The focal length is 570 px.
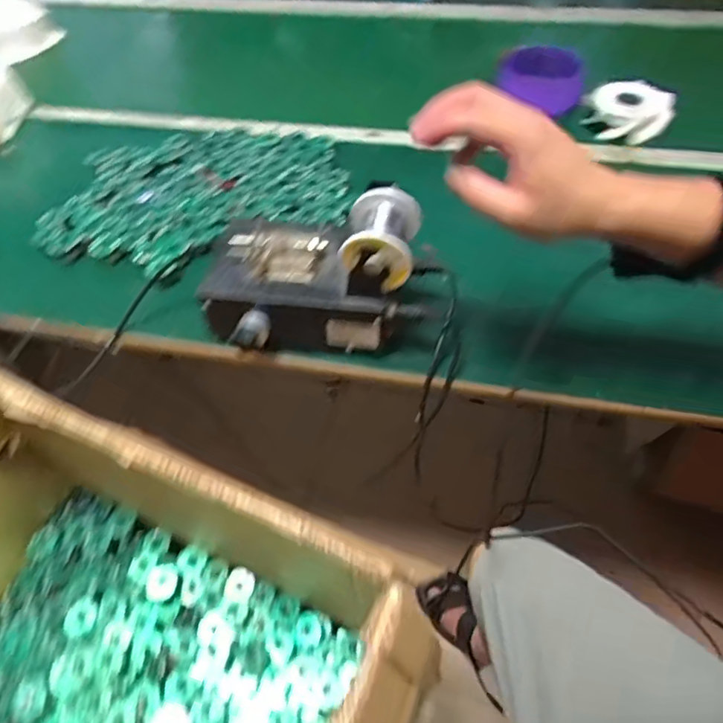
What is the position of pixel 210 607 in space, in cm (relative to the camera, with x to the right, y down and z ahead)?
(-17.0, 27.8, 64.9)

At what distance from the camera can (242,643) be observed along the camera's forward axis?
0.629 m

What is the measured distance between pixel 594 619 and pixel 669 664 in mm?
76

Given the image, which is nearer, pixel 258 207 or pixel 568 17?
pixel 258 207

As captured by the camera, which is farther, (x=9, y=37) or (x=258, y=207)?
(x=9, y=37)

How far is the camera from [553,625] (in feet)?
2.000

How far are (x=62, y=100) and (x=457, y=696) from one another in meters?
1.524

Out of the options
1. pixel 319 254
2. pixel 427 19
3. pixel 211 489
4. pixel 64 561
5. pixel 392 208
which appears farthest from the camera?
pixel 427 19

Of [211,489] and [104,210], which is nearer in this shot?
[211,489]

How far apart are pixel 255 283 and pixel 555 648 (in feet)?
1.579

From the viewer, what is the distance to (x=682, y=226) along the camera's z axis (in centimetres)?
42.4

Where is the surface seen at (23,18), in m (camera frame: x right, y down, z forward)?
(-0.651, -0.660, 1.105)

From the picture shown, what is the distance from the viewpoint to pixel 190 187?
2.463 ft

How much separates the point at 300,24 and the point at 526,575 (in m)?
1.331

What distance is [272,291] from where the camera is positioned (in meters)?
0.549

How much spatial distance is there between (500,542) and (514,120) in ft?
1.550

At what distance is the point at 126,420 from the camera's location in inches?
30.82

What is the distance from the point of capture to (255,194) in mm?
732

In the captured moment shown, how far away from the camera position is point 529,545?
0.676 meters

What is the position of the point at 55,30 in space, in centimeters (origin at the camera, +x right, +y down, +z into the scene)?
(-61.8, -66.9, 115.8)

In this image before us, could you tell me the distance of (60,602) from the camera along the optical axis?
668 mm

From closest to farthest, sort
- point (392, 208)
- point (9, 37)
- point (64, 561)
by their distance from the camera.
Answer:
point (392, 208) < point (64, 561) < point (9, 37)

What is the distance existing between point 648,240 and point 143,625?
628mm
